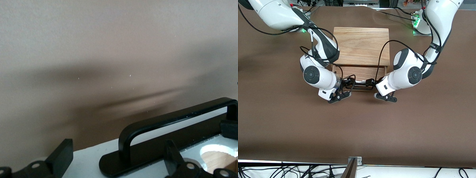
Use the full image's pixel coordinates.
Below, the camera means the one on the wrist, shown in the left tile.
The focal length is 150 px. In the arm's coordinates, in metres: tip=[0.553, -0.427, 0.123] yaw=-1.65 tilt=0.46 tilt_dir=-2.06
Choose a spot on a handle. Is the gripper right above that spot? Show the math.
Handle: pixel (179, 117)
Going straight down, the gripper lands at: (118, 142)
Error right in the image ≈ 0.060 m
Error up in the image ≈ 0.027 m
Image right, in the arm's axes = (cos(yaw), sin(yaw)) = (cos(-1.65), sin(-1.65)) = (-0.079, -0.997)
Image up, in the arm's axes = (-sin(yaw), cos(yaw)) = (0.997, -0.079)
Move = error right × image right + error up × image up = 0.060 × (-0.079, -0.997) + 0.027 × (0.997, -0.079) = (0.022, -0.062) m
New position = tip + move = (0.553, -0.427) + (0.022, -0.062) = (0.575, -0.489) m
Distance to move = √(0.022² + (-0.062)²) = 0.066 m
Lined up (within 0.02 m)? 0.066 ≥ 0.02, so no
